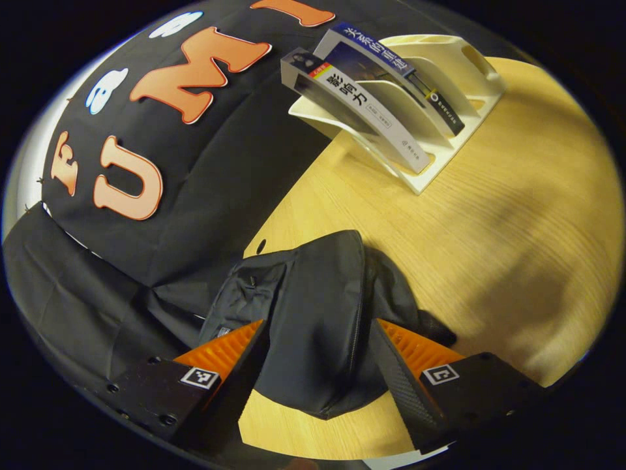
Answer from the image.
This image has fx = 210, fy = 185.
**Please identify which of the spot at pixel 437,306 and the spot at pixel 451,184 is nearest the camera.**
The spot at pixel 437,306.

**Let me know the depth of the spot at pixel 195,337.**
0.675 meters.

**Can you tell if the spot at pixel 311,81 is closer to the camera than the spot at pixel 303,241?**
Yep.

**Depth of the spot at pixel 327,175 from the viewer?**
0.512 meters.

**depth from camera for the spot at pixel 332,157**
0.547 meters.

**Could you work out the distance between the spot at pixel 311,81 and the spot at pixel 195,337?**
0.987 meters.

